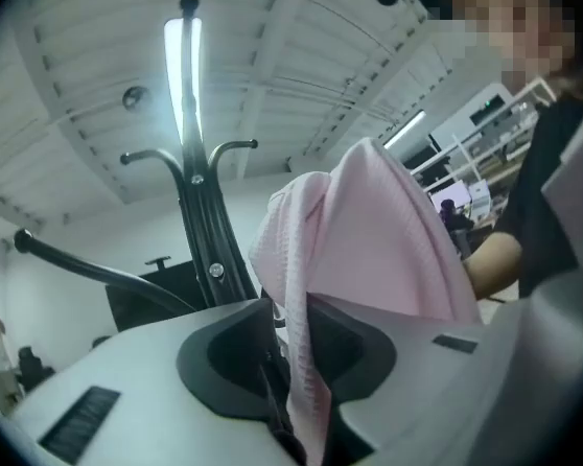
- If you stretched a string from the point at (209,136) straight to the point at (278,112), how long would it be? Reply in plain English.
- The direct distance between the point at (209,136) and the point at (278,112) works out to 0.84 m.
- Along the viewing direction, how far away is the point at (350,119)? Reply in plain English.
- The distance from the camera to the point at (350,119) comes out to 1.90 m.
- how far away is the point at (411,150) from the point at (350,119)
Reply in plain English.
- The direct distance between the point at (350,119) and the point at (411,150) works out to 2.93 m.
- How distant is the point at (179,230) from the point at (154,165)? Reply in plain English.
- The distance of the point at (154,165) from the point at (179,230) is about 0.85 m.
